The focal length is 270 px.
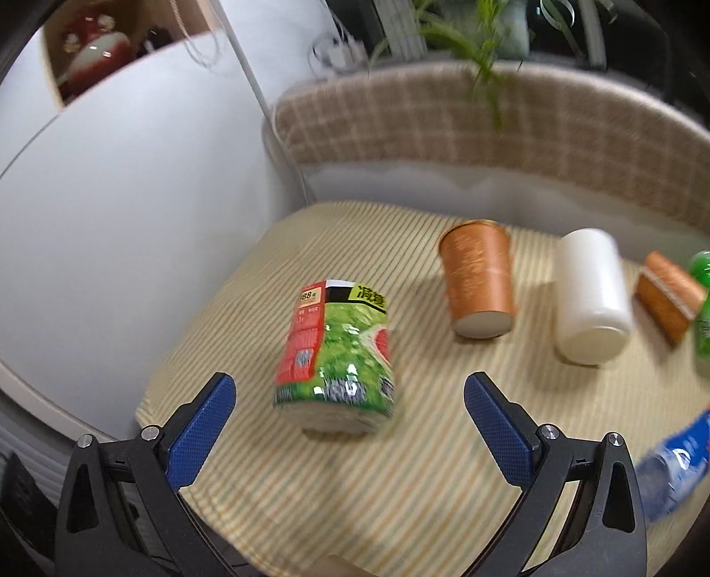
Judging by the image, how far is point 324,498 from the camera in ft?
0.529

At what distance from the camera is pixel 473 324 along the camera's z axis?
189mm

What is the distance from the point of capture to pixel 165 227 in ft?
1.091

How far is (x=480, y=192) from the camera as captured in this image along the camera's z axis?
316 millimetres

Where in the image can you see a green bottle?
[704, 302]

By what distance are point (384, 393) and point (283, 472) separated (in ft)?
0.382

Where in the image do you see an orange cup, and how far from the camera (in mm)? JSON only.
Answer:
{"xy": [479, 280], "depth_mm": 184}

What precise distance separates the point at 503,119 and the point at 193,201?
1.448 ft

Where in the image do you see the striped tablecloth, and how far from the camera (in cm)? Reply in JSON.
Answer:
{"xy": [400, 488], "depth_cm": 15.4}

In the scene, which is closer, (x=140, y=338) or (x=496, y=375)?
(x=496, y=375)

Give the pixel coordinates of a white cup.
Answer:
(590, 298)

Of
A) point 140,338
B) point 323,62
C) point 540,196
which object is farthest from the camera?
point 323,62

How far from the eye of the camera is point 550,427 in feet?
0.199

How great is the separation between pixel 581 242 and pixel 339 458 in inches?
10.19

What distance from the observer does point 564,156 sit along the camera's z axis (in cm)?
20.5

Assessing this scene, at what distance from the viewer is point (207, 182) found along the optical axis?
1.206 ft

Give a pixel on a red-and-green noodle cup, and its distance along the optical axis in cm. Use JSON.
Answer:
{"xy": [337, 355], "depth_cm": 15.5}

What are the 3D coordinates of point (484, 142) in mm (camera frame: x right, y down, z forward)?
(161, -182, 259)

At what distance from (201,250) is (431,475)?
43.1 cm

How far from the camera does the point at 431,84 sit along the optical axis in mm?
236

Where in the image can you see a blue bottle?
[679, 457]

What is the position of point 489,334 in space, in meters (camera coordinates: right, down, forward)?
(0.112, 0.032, 0.197)

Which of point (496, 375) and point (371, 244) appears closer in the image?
point (496, 375)
